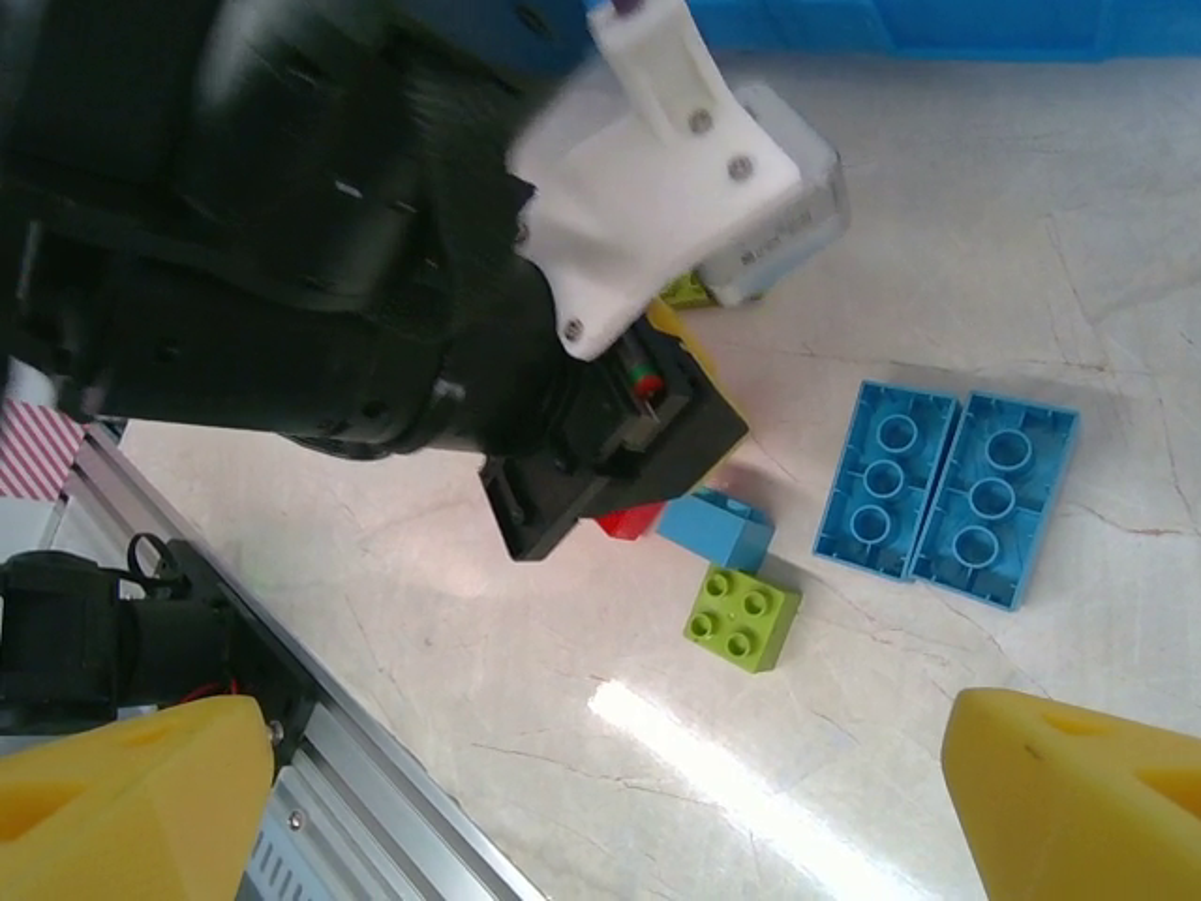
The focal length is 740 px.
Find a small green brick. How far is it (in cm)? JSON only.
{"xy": [740, 620], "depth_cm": 27.0}
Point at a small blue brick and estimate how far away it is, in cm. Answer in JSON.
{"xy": [1010, 451], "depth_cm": 22.9}
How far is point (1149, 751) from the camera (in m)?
0.072
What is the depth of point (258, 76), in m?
0.097
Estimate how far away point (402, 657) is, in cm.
38.7
